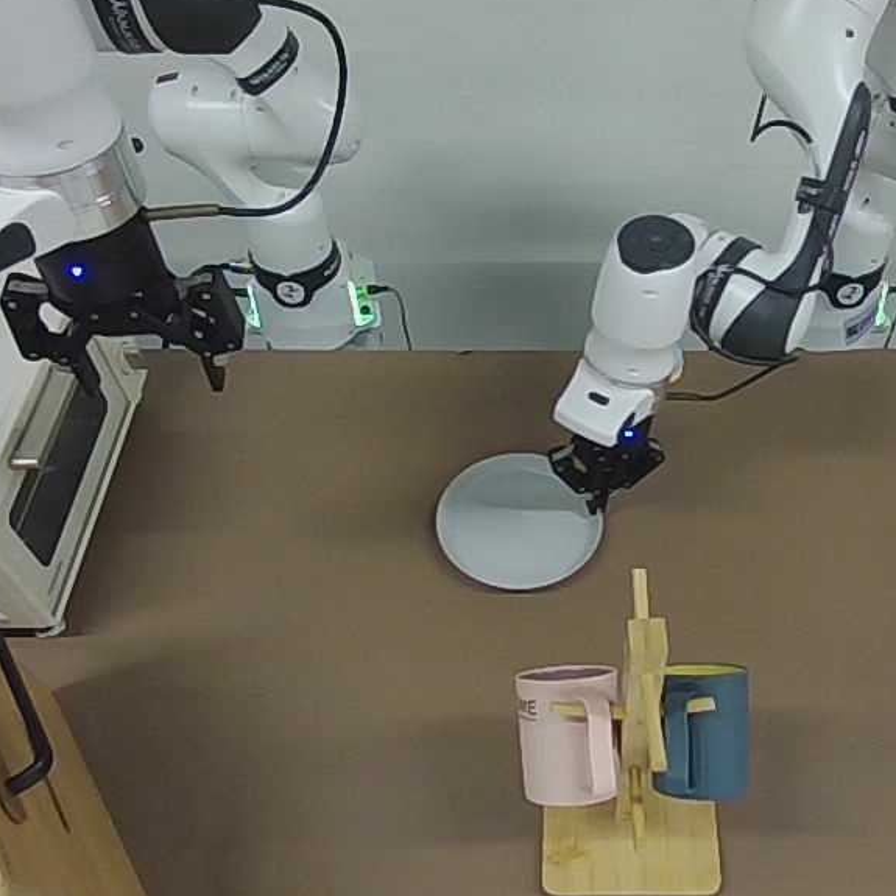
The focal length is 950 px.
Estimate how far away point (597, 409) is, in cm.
89.5
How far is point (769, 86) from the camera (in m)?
0.852
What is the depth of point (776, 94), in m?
0.850
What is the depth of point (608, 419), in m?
0.891
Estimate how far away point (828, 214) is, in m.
0.853
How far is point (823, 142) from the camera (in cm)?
83.8
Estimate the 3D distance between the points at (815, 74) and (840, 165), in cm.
7.9
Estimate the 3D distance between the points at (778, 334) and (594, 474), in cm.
25.5
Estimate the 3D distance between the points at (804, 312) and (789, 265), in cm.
4.7
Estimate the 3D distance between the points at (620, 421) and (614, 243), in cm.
16.1
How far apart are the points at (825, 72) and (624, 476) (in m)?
0.441
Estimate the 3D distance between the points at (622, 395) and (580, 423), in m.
0.049
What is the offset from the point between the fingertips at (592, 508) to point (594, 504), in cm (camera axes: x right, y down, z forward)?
0.2, -0.5, -2.5
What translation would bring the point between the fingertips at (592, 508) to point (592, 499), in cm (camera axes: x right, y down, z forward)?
0.0, -1.0, -2.6
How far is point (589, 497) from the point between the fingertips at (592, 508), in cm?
3.0
